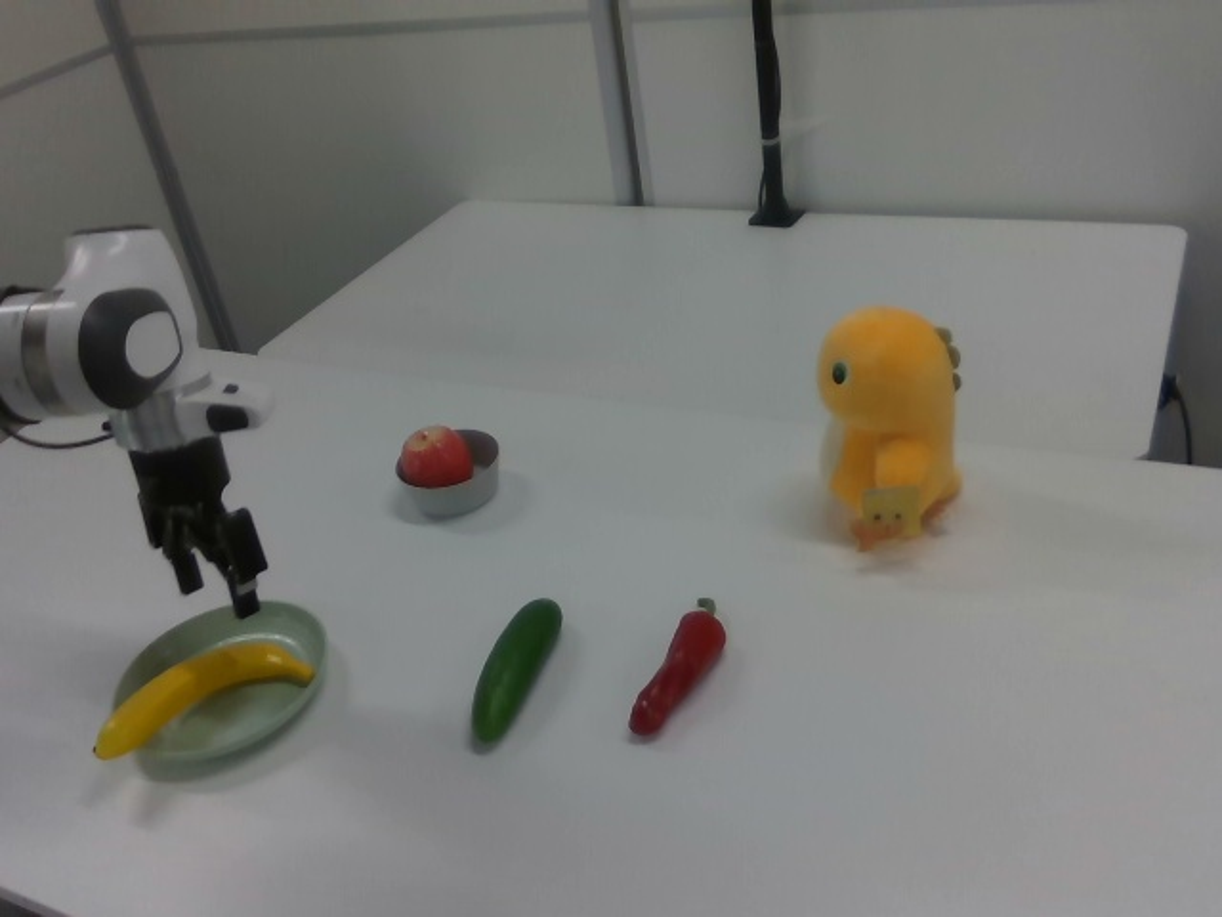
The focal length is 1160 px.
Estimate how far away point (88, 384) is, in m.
0.837
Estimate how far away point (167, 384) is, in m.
0.942
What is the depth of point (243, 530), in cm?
98.7
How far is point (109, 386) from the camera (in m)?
0.847
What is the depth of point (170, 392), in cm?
94.5
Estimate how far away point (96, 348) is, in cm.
83.3
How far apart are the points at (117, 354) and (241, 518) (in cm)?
19.5
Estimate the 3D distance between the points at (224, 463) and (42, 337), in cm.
21.2
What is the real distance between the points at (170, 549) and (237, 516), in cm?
11.0
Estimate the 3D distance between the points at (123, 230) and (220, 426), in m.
0.173
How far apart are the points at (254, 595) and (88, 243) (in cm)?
32.6
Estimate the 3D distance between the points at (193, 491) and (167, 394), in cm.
9.0
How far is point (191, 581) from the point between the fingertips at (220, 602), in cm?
4.5
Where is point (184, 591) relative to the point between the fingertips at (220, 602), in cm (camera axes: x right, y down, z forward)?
-4.0, -0.8, 1.8
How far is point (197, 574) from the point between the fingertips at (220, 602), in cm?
4.6
